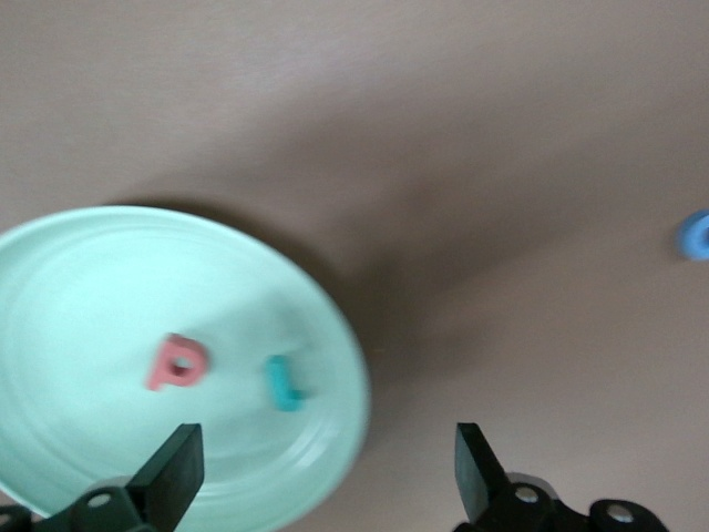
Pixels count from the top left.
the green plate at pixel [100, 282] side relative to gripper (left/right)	left
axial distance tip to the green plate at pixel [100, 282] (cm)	4.3
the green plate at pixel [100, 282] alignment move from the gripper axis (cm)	left: 11.2; up: 5.3
